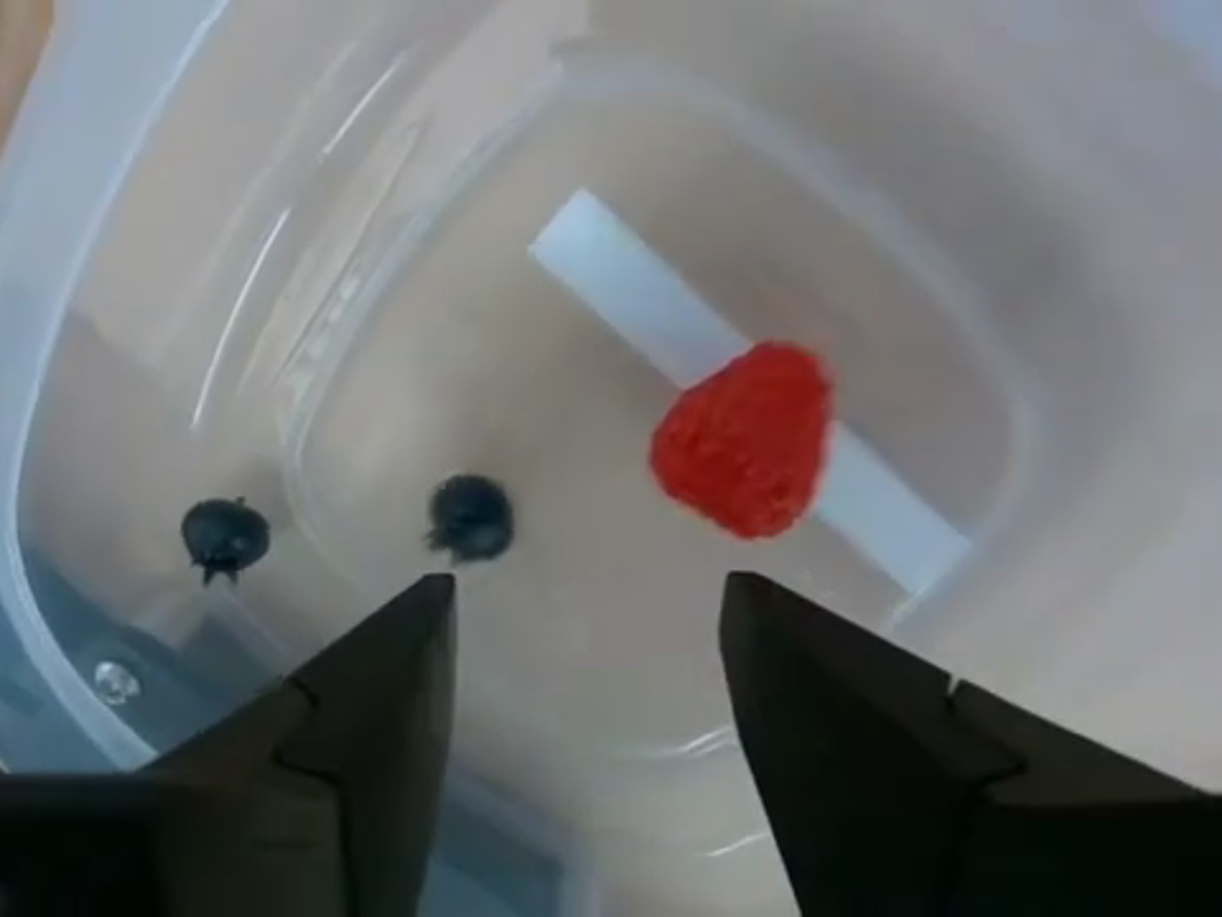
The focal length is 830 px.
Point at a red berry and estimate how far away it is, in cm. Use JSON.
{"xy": [747, 439], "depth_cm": 11.3}
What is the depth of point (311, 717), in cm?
6.6
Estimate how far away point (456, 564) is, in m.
0.154
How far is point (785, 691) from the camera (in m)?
0.073
